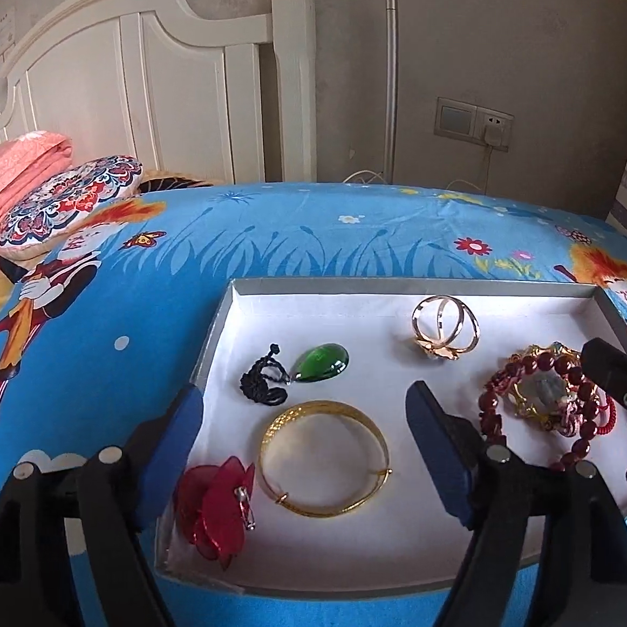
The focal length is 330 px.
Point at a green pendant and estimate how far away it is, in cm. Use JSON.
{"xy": [325, 361], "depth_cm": 18.8}
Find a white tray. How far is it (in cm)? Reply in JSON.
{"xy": [400, 543], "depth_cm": 11.5}
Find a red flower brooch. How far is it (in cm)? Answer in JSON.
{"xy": [211, 497], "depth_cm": 10.1}
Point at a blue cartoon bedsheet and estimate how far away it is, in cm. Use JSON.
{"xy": [97, 336], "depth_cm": 21.6}
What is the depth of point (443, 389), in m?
0.175
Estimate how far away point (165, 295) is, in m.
0.249
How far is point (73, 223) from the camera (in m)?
0.479
